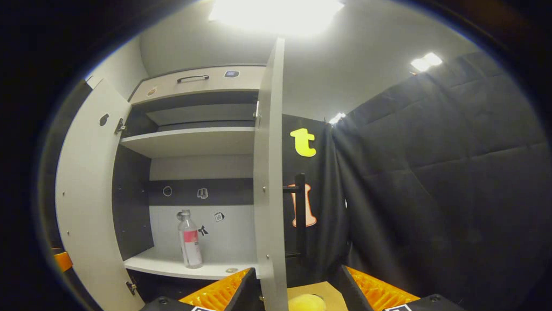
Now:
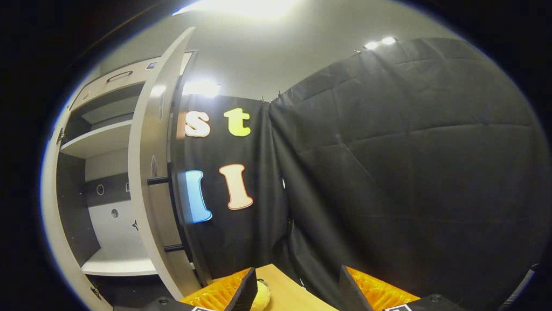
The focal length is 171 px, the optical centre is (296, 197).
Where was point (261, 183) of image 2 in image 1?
[324, 204]
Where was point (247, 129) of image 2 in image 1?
[313, 150]
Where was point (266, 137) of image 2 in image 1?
[330, 159]
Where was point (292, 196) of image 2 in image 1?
[354, 218]
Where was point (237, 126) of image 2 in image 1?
[303, 146]
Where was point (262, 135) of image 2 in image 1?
[326, 157]
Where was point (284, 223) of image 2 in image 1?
[343, 243]
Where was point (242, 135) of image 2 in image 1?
[308, 156]
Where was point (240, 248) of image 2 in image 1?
[297, 265]
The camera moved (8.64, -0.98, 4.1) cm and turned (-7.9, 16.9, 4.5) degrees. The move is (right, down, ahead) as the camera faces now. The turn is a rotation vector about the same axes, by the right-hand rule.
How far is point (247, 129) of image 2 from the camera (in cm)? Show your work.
In image 1: (313, 150)
Lens distortion: too large to triangulate
Estimated depth ≈ 113.4 cm
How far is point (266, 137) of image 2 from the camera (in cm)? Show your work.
In image 1: (330, 159)
Lens distortion: too large to triangulate
Estimated depth ≈ 119.7 cm
